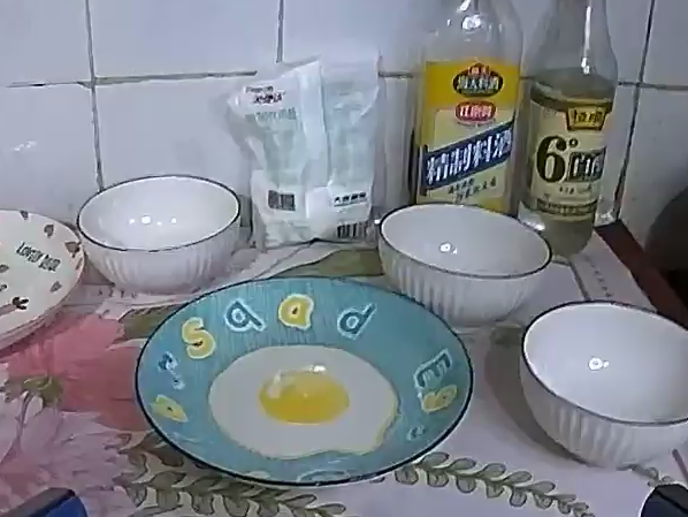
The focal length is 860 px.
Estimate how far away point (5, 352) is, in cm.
55.6
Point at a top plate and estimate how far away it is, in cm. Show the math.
Location: (274, 379)
Opposite edges: (137, 380), (471, 380)
Size in pixels = 471 - 137 = 334 px
Actual size ≈ 19.8 cm
Depth = focal length * actual size / size in pixels = 860 * 19.8 / 334 = 51.0 cm
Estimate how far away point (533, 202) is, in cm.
68.6
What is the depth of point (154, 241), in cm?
64.8
